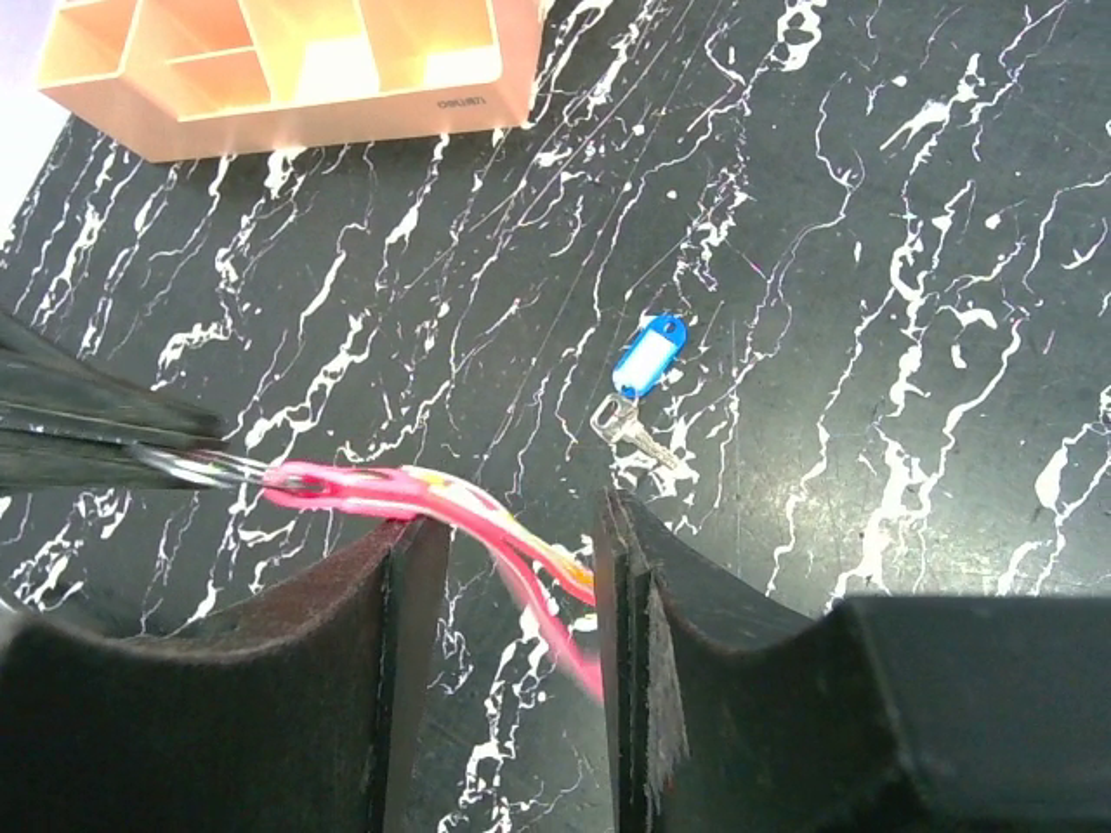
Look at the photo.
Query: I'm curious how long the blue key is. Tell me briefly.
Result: Roughly 5.0 cm.
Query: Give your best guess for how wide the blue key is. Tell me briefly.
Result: Just about 2.2 cm.
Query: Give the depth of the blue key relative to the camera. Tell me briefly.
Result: It's about 35.4 cm away.
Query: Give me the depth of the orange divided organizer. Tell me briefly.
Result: Around 45.5 cm.
